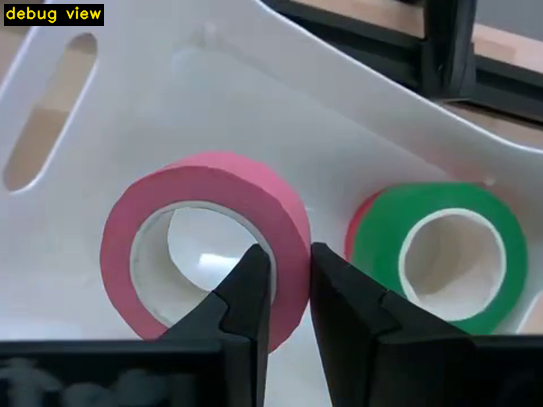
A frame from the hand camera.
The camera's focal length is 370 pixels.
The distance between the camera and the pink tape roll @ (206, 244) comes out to 18.2 cm.
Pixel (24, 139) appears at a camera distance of 17.5 cm.
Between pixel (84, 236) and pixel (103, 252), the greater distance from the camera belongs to pixel (84, 236).
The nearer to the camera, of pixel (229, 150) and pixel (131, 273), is pixel (131, 273).
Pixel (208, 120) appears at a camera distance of 18.0 cm.
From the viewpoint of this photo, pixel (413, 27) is 18.8 cm away.
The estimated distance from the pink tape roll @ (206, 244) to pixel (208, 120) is 6.1 cm.
